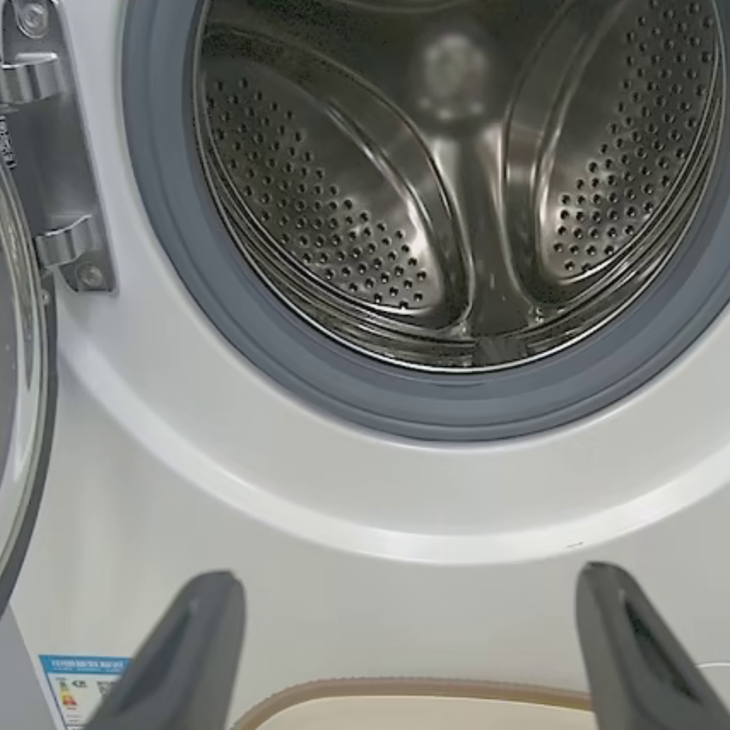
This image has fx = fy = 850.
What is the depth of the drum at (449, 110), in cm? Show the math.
True size ≈ 25.1 cm
Opposite edges: (200, 110), (720, 110)
Apparent size = 720 - 200 = 520 px
Depth = focal length · true size / apparent size = 850 · 25.1 / 520 = 41.0 cm
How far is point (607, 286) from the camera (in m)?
0.46
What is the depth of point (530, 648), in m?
0.55
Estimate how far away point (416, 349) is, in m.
0.48
